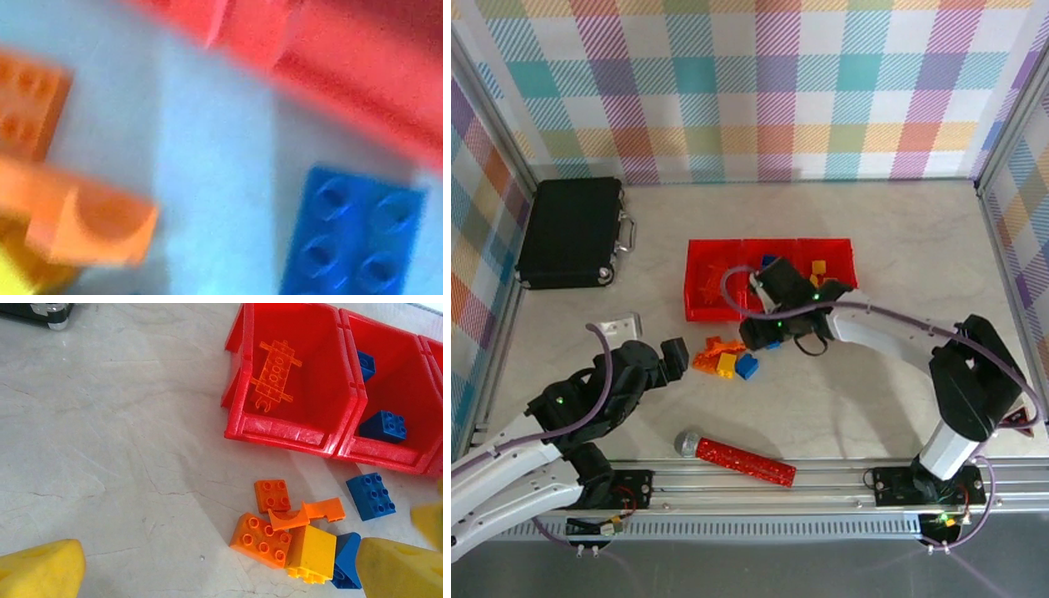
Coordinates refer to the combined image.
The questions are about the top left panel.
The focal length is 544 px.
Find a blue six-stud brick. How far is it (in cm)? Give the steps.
Pixel: (351, 257)
Opposite edges: (291, 246), (404, 273)
Span in the image = sqrt((404 - 291)**2 + (273 - 246)**2) = 116 px
Real span ~ 3.1 cm
Distance = focal length * real span / span in the image = 544 * 3.1 / 116 = 14.5 cm
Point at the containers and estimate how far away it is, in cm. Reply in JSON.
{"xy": [408, 95], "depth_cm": 12.7}
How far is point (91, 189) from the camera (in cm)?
16.9
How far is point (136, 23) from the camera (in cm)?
18.3
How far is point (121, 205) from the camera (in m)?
0.16
